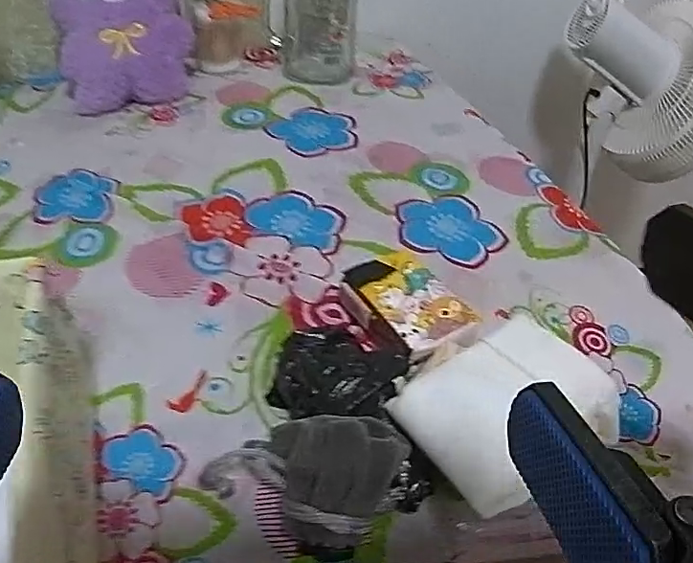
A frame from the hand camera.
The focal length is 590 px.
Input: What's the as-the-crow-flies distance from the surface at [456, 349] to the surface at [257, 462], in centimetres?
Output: Straight line: 11.4 centimetres.
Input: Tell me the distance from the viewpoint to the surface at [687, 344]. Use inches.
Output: Roughly 13.7 inches from the viewpoint.
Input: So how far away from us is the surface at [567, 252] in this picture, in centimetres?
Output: 41.3 centimetres.
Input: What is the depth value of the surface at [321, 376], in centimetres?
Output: About 28.2 centimetres.
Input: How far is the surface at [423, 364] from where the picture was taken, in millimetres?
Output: Estimated at 300 millimetres.
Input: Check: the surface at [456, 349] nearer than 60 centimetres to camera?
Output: yes
